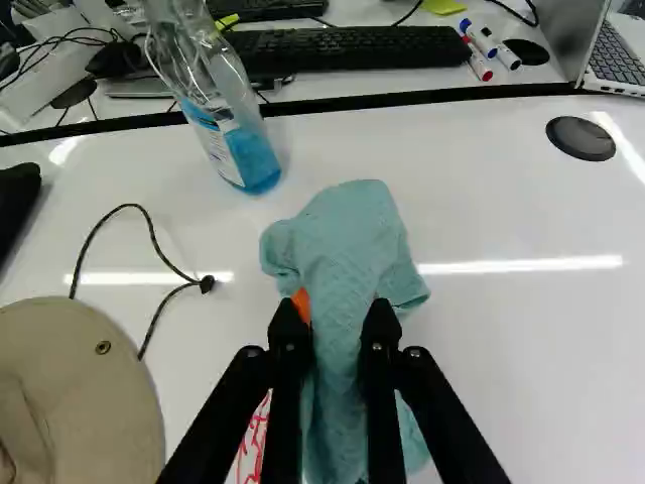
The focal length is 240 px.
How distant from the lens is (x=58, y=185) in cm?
33.6

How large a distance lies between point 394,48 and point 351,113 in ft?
0.468

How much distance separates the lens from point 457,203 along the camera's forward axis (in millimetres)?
285

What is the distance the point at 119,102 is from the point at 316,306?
21.41 inches

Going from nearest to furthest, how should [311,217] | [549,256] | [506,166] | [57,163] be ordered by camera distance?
[311,217] → [549,256] → [506,166] → [57,163]

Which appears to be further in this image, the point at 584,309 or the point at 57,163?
the point at 57,163

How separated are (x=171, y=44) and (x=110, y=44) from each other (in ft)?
1.190

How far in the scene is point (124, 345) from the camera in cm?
22.6

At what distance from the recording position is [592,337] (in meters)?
0.210

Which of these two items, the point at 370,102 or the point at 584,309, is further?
the point at 370,102

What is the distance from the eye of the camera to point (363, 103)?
379mm

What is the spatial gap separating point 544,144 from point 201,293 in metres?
0.468

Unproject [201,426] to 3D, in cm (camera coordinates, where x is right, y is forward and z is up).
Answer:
(-5.0, 9.1, -6.8)

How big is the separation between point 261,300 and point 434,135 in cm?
31.8

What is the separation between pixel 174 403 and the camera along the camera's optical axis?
8.07 inches

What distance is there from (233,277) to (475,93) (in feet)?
1.471

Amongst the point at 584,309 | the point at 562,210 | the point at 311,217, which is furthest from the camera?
the point at 562,210

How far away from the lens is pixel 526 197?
0.283m

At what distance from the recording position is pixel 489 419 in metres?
0.188

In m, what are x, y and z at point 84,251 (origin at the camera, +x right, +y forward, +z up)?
(-0.294, 0.282, -0.003)

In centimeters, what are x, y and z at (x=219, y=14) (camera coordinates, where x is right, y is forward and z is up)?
(-23.8, 50.5, 50.2)

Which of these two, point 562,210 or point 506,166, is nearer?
point 562,210

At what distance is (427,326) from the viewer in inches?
8.80
